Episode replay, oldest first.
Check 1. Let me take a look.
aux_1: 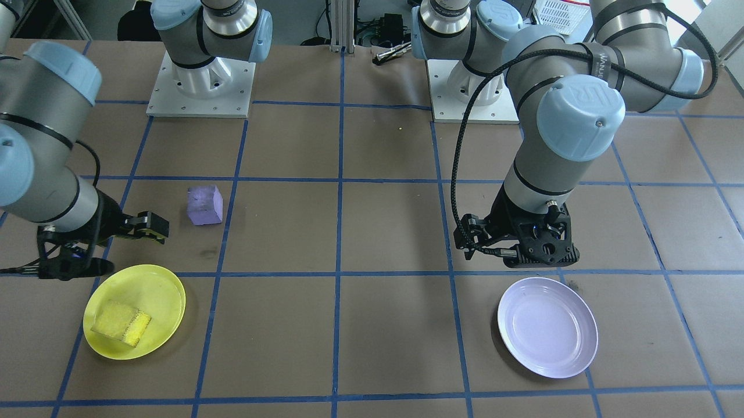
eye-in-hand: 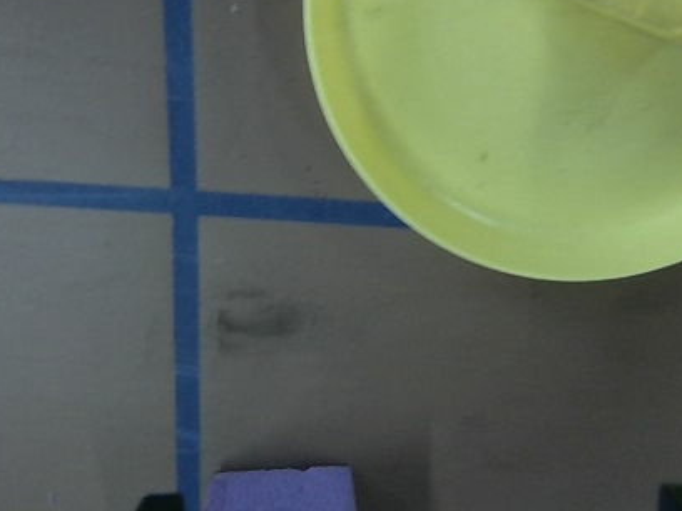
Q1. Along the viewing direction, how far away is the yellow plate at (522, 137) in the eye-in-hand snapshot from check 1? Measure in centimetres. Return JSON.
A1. {"value_cm": 27.0}

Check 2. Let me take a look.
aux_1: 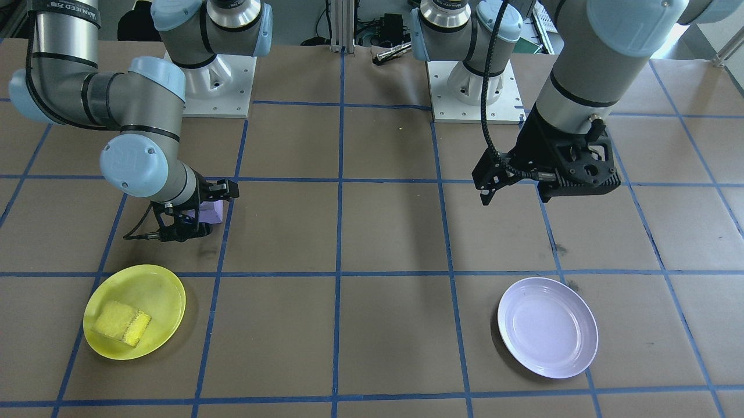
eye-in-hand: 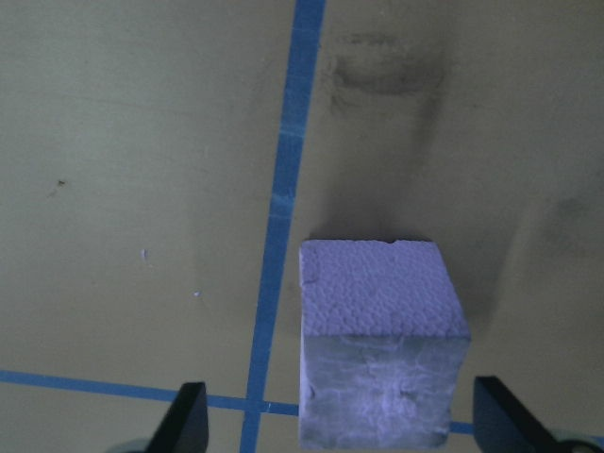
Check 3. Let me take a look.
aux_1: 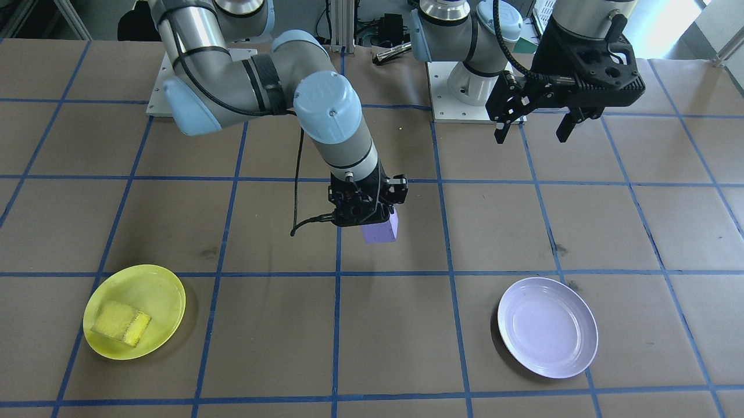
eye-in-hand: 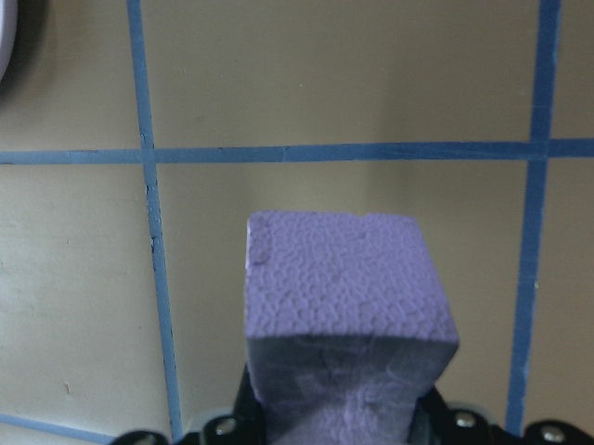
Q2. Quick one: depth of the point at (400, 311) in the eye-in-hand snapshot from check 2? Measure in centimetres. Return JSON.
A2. {"value_cm": 15.0}

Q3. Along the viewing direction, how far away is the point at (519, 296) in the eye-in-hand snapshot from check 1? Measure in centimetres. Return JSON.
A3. {"value_cm": 29.7}

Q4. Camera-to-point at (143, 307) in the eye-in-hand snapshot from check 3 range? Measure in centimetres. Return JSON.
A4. {"value_cm": 32.1}

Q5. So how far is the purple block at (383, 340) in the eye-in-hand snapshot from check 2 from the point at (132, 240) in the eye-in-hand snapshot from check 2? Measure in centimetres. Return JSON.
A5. {"value_cm": 11.9}

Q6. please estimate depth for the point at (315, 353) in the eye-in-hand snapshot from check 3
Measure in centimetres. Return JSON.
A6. {"value_cm": 11.2}

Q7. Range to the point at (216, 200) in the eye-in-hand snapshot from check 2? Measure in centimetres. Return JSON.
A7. {"value_cm": 18.3}

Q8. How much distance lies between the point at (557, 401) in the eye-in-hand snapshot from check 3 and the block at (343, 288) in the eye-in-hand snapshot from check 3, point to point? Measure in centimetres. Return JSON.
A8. {"value_cm": 21.3}

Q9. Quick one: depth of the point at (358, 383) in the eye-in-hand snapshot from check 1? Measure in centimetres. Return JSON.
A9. {"value_cm": 31.4}

